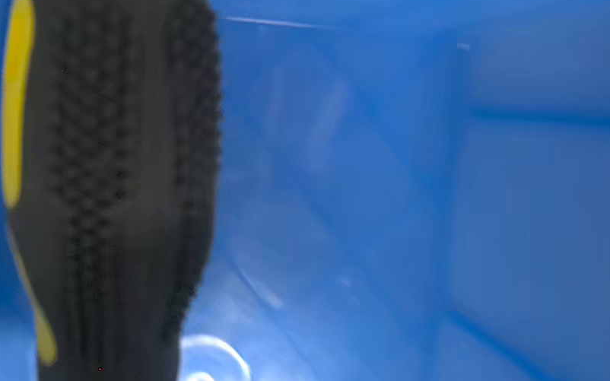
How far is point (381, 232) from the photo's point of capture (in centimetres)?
15.1

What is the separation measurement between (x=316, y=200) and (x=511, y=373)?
0.166 ft

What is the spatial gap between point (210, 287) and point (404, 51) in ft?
0.25

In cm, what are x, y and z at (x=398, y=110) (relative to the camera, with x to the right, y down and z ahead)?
(2.2, -2.0, 14.7)

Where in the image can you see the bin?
(597,206)

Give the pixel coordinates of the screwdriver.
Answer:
(109, 143)

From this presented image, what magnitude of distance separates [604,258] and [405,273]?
4.6 cm

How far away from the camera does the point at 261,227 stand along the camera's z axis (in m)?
0.14

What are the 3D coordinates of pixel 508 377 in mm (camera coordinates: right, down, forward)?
(39, 36, 138)

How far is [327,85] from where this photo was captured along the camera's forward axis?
13.9cm

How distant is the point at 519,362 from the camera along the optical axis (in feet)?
0.45

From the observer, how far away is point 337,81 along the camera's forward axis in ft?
0.46

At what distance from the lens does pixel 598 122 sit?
117 mm

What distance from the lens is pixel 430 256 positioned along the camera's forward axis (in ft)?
0.51

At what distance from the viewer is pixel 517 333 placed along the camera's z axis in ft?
0.45
